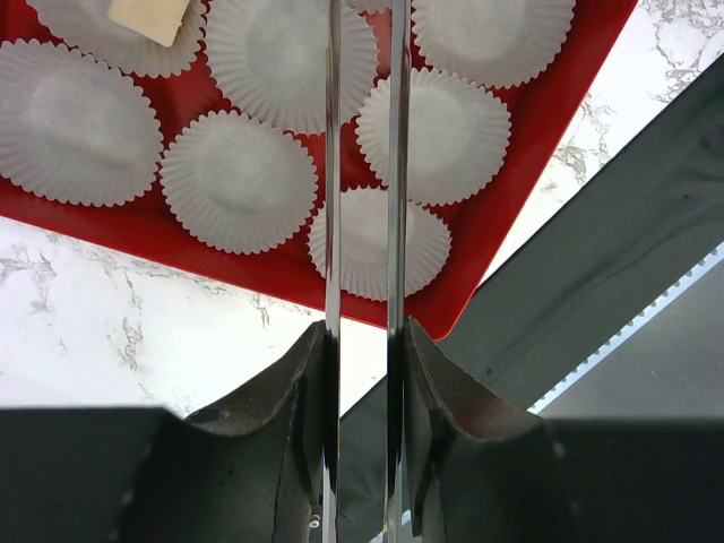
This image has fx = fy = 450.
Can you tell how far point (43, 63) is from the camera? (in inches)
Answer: about 7.5 inches
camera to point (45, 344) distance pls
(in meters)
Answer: about 0.275 meters
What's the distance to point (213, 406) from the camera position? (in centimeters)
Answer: about 8.0 centimeters
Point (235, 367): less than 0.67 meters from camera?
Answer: yep
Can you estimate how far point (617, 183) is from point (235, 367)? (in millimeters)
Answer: about 281 millimeters
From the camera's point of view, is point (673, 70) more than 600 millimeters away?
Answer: nope
